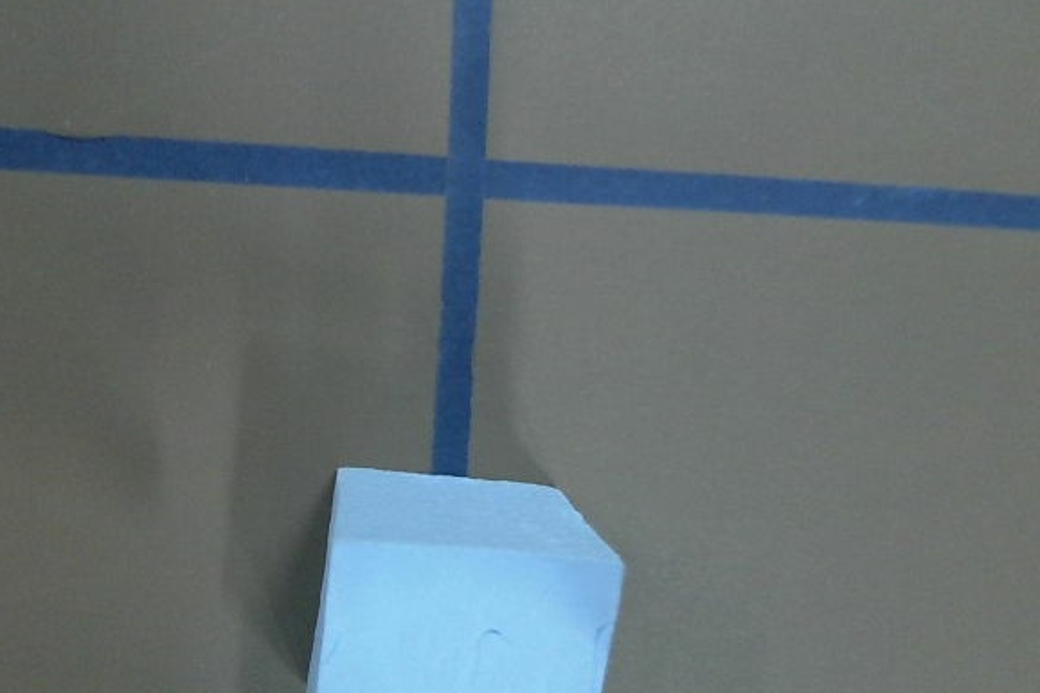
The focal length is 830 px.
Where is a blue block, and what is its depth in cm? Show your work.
Pixel: (470, 603)
Edge pixels: (321, 610), (611, 640)
Size in the image = √((611 - 321)² + (640 - 610)²) = 292 px
Physical size ≈ 5.9 cm
Distance from the camera = focal length × physical size / size in the image = 830 × 5.9 / 292 = 16.8 cm
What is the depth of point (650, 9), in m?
0.22
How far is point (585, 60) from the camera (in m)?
0.22
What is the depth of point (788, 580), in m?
0.24
